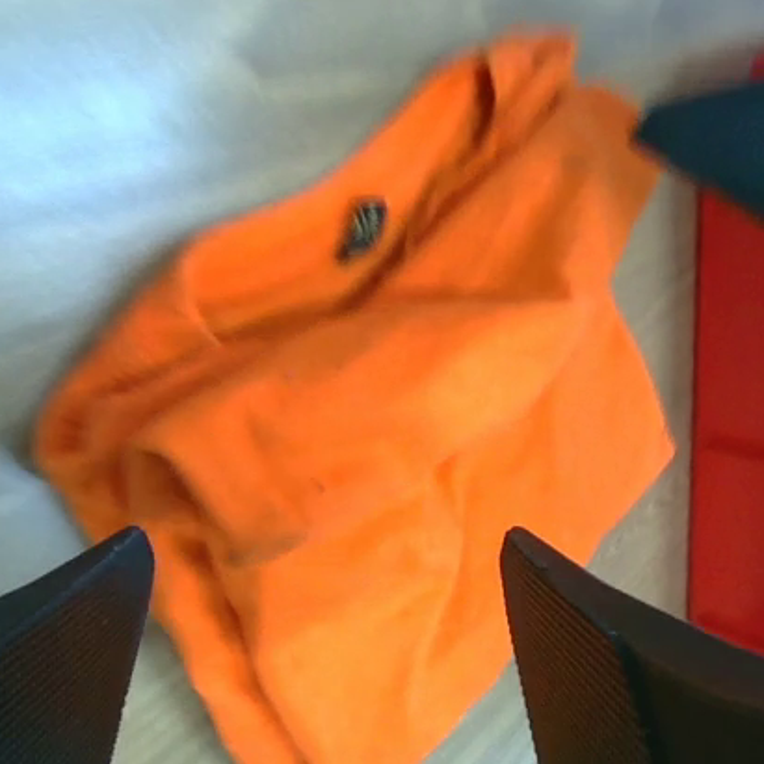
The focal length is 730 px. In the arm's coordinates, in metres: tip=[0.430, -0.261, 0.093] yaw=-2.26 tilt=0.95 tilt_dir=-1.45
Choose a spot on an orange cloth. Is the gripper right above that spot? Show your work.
Orange cloth: at (324, 432)
Spot straight below the gripper: (250, 513)
Error right in the image ≈ 0.021 m
Error up in the image ≈ 0.016 m
Image right, in the arm's axes = (cos(yaw), sin(yaw)) = (cos(-2.26), sin(-2.26)) = (-0.636, -0.772)
Image up, in the arm's axes = (-sin(yaw), cos(yaw)) = (0.772, -0.636)
Move = error right * image right + error up * image up = 0.021 * (-0.636, -0.772) + 0.016 * (0.772, -0.636) = (-0.001, -0.026) m
Target = tip + move = (0.430, -0.261) + (-0.001, -0.026) = (0.429, -0.287) m
Length of the move = sqrt((-0.001)^2 + (-0.026)^2) = 0.026 m
Lined up (within 0.02 m)? 0.026 >= 0.02, so no
